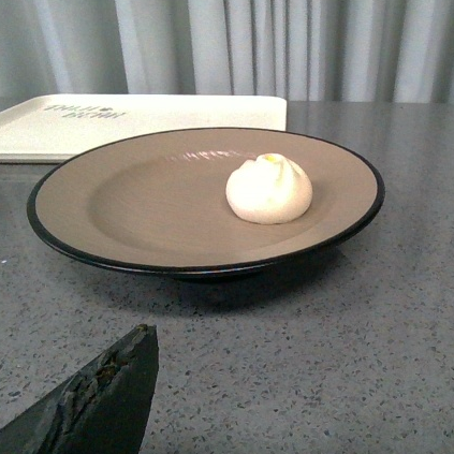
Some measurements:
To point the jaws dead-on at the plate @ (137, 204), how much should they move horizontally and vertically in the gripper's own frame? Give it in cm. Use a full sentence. The in-plane displacement from the gripper axis to the plate @ (137, 204) amounts to 11.3 cm to the left and 5.7 cm down.
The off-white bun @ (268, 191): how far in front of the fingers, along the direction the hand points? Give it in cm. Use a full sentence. In the gripper's forward direction, the gap from the tips to the off-white bun @ (268, 191) measures 17.2 cm.
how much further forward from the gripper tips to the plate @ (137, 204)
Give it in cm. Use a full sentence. Depth-wise, along the approach, the plate @ (137, 204) lies in front of the fingers by 19.6 cm.
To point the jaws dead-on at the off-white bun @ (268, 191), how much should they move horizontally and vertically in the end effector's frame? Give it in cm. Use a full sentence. Aligning the claw with the off-white bun @ (268, 191) in the gripper frame takes 2.0 cm to the left and 3.7 cm down.
